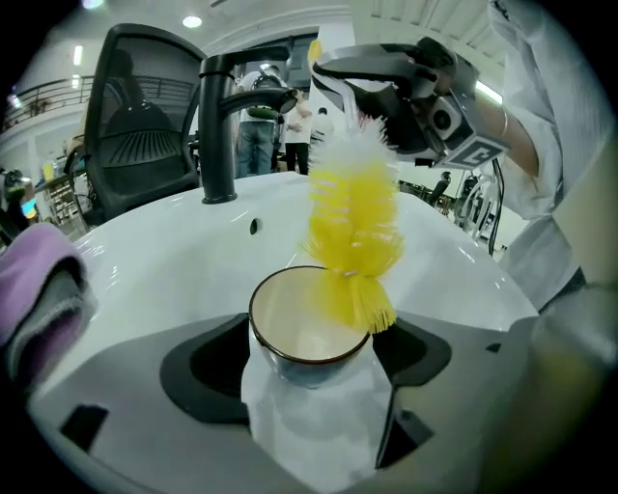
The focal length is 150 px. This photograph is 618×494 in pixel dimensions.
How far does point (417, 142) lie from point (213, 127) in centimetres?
20.5

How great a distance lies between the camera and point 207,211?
0.140 meters

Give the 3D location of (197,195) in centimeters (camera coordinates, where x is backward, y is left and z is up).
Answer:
(-16.9, 15.9, 6.9)

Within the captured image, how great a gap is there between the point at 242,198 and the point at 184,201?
77 mm

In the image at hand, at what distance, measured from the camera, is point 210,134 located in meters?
0.120

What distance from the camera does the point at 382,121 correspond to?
0.319ft

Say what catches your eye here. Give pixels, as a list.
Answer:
- yellow bottle brush (352, 236)

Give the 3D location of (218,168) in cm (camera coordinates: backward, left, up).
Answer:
(-14.4, 10.9, 9.0)

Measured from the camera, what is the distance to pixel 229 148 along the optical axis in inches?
5.56

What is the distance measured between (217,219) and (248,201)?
59 mm

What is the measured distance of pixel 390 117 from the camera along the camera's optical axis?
95mm

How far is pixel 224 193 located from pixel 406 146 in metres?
0.204

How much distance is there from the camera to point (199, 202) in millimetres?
155

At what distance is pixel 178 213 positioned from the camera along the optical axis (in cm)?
12.2

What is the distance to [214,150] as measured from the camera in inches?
5.17
